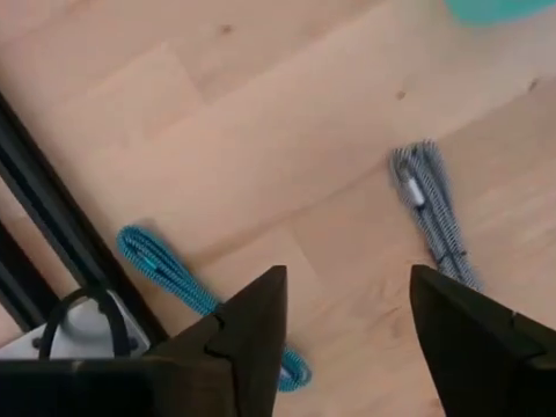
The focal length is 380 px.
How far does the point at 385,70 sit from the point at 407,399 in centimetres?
24.6

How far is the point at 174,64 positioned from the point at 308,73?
3.48 inches

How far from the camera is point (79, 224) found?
0.880 feet

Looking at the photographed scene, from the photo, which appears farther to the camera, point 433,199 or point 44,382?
point 433,199

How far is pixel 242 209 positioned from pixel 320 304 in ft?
0.296

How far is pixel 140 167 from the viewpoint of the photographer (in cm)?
26.9

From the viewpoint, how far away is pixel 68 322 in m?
0.265

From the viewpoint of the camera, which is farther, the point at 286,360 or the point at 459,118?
the point at 286,360

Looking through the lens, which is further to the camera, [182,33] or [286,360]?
[286,360]

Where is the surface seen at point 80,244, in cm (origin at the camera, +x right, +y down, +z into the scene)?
(-13.3, 2.5, 26.5)

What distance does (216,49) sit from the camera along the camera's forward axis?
0.249 m

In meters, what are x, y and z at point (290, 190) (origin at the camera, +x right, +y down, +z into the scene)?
(0.009, -0.012, 0.262)

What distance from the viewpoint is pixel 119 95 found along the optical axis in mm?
261

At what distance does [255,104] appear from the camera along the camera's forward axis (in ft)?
0.830

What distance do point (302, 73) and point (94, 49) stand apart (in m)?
0.138

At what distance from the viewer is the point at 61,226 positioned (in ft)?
0.867

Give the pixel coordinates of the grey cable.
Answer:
[431, 209]

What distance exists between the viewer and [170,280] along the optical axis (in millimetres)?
274
